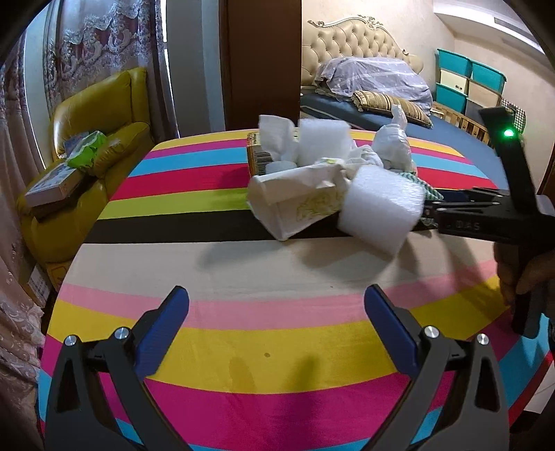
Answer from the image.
Looking through the camera, the small cardboard box near 258,154 is about 21.7 cm away.
Of the yellow armchair near 122,142 and the striped round table near 243,277, the one with the larger depth is the yellow armchair.
The camera depth at the white foam block near 379,215 is 15.9 cm.
Checking pixel 382,84 against the torn white carton near 298,201, the one with less depth is the torn white carton near 298,201.
